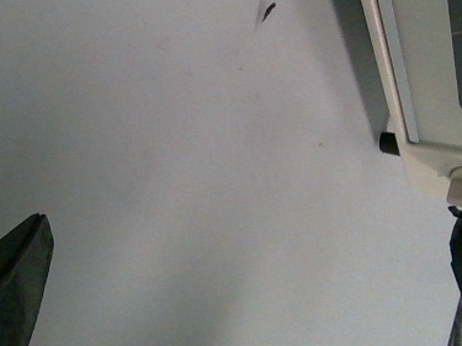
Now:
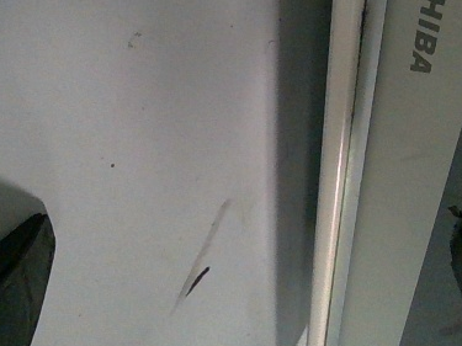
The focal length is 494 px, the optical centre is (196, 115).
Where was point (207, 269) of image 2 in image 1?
[274, 4]
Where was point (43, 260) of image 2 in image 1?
on the gripper
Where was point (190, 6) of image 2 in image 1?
out of view
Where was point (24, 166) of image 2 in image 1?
out of view
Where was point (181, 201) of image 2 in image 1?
out of view
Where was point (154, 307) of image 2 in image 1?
[239, 20]
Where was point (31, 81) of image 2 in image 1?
out of view
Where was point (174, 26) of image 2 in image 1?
out of view
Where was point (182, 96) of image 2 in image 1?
out of view
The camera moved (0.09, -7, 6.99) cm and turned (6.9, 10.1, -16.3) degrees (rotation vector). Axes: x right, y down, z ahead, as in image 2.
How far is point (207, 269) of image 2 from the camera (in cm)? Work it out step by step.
In image 1: (274, 4)
Lens distortion: small
Without the rotation = (274, 4) rotated by (-6.9, -10.1, 16.3) degrees = (205, 79)
Shift in y = 79 - 269 = -190 px
Pixels from centre = 79 - 115 = -36 px
Depth = (focal length * move down - pixels from centre * move ahead) / shift = (494 * (-7) - (-36) * 6.99) / (-190) = (-3458 - (-251.64)) / (-190) = -3206.36 / (-190) = 16.9 cm
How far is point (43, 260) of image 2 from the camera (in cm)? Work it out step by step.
In image 1: it moves with the camera, so can't triangulate
Estimated depth ≈ 9.7 cm
